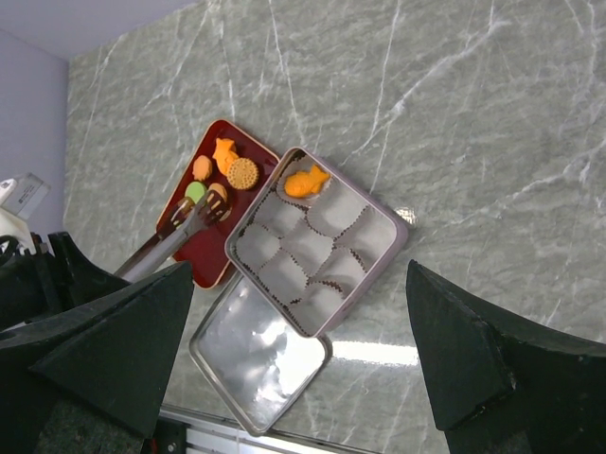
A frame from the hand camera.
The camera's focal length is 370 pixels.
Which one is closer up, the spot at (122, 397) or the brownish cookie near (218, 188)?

The spot at (122, 397)

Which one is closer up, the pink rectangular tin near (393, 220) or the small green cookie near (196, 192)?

The pink rectangular tin

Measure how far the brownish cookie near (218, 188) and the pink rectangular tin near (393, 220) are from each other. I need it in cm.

About 29.0 cm

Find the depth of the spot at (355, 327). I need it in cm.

About 48.0 cm

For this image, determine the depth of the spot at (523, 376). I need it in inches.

About 2.6 in

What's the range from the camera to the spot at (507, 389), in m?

About 0.071 m

